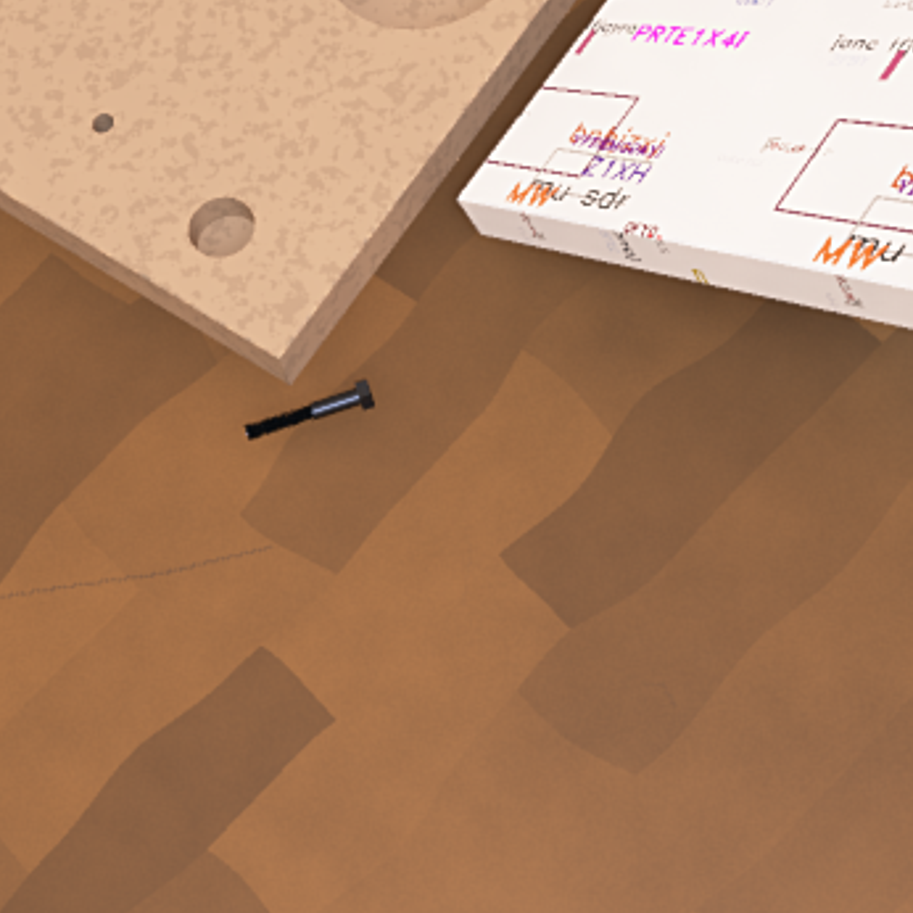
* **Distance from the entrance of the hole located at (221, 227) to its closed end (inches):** 0.3
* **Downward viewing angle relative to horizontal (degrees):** 69
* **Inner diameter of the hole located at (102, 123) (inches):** 0.2
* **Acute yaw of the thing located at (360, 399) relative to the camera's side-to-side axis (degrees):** 18
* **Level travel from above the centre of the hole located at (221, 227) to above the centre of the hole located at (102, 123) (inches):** 1.6
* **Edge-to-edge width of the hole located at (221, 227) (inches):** 0.6
